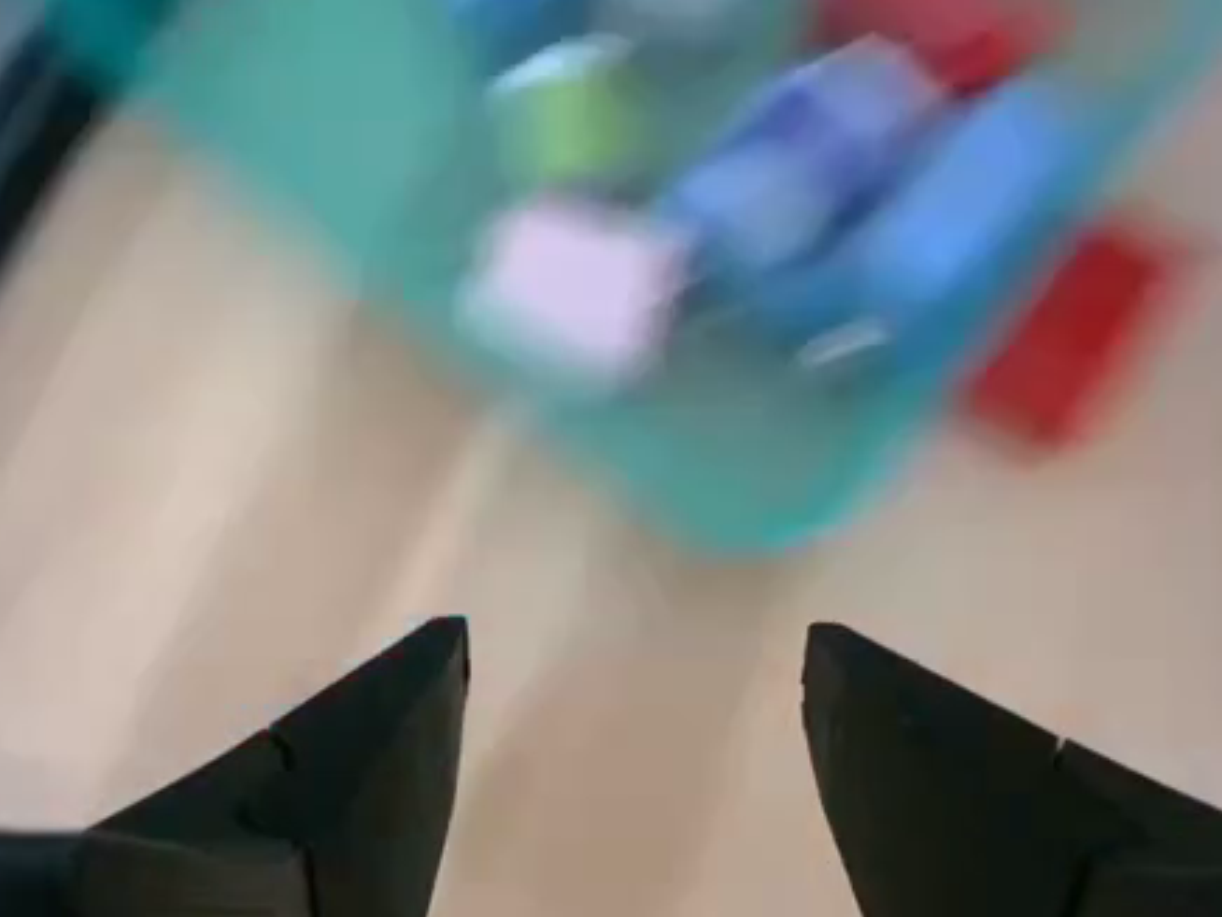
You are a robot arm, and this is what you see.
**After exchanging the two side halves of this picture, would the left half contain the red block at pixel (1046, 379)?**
yes

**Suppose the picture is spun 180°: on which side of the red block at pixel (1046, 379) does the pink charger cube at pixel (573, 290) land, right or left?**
right

